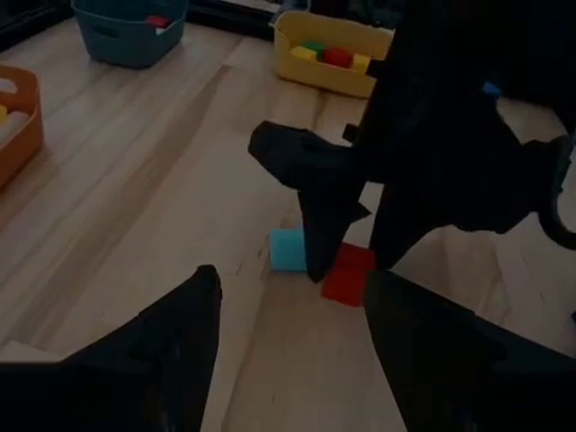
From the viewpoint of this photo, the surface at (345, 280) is twenty-seven centimetres away.
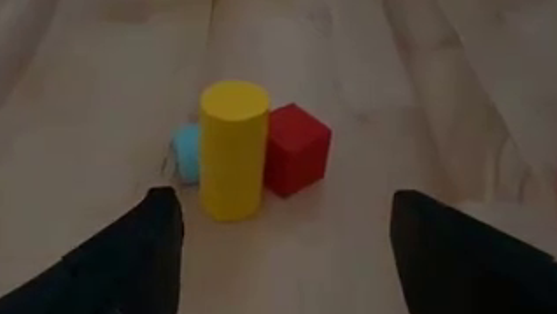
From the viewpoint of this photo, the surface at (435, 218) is nine centimetres away.
